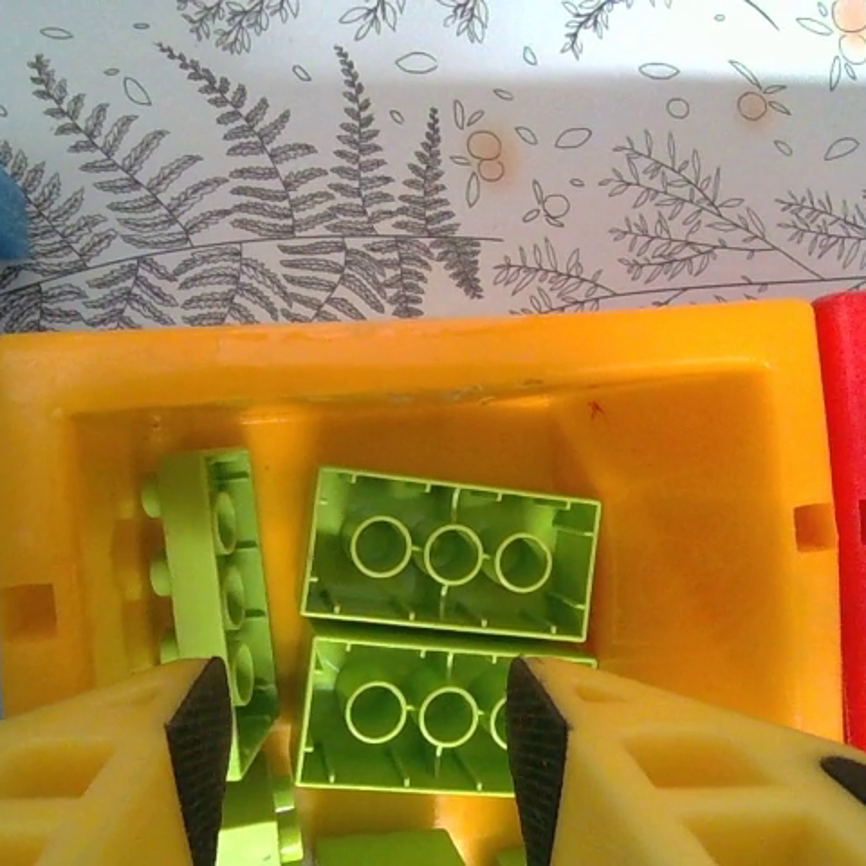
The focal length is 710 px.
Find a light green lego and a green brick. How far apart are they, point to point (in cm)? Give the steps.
Light green lego: pixel (406, 551), depth ≈ 15.0 cm
Green brick: pixel (403, 704), depth ≈ 14.8 cm
Offset in the image plane ≈ 3.2 cm
Depth offset = 15.0 - 14.8 = 0.2 cm
Straight-line distance = √(offset in the image plane² + depth offset²) = √(3.2² + 0.2²) = 3.2 cm
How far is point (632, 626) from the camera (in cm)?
14.7
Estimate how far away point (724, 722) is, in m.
0.070
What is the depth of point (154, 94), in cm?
16.8
